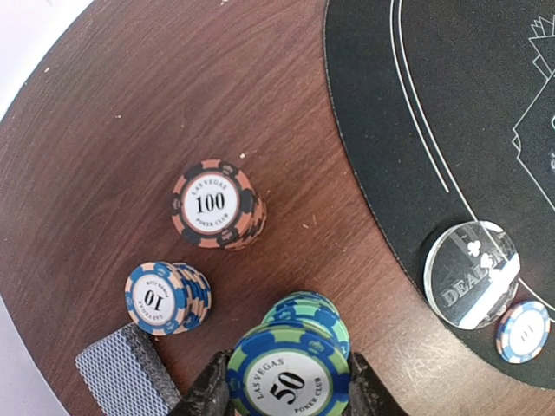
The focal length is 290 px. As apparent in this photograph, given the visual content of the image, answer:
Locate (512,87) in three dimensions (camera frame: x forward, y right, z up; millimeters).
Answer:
(147, 159, 91)

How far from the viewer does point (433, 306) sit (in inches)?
5.57

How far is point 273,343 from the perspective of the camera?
3.19 inches

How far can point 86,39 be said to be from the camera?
0.692 ft

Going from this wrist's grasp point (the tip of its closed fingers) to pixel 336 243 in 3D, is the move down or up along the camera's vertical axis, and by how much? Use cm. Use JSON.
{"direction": "up", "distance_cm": 3.9}

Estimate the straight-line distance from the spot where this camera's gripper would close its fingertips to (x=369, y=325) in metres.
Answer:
0.07

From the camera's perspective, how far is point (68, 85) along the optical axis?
20.6 centimetres

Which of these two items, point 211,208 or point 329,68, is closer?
point 211,208

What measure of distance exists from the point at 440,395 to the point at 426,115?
172mm

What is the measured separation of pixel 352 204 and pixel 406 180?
0.03 meters

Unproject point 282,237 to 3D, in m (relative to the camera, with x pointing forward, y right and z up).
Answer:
(0.163, -0.002, -0.011)

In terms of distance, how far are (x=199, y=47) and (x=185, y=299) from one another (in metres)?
0.17

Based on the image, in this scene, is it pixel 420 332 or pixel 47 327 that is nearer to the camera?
pixel 420 332

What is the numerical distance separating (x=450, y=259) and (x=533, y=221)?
70 mm

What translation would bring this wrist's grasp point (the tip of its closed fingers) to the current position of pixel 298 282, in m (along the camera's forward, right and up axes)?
(0.066, 0.006, 0.017)

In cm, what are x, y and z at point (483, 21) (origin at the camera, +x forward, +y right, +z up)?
(15.4, 15.3, 15.1)

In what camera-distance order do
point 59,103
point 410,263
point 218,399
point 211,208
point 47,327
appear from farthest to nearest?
point 59,103
point 47,327
point 410,263
point 211,208
point 218,399

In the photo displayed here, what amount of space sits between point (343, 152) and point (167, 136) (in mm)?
115

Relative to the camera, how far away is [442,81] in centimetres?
15.5

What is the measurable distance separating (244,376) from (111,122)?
204 mm

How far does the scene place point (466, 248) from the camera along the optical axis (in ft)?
0.46

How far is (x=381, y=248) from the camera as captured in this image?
0.15 metres

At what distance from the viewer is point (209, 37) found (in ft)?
0.61

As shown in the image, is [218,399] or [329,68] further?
[329,68]

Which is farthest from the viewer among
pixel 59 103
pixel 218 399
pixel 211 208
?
pixel 59 103

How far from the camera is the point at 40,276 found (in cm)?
18.9

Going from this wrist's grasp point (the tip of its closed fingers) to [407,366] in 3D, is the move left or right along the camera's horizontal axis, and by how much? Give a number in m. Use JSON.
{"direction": "right", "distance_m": 0.070}
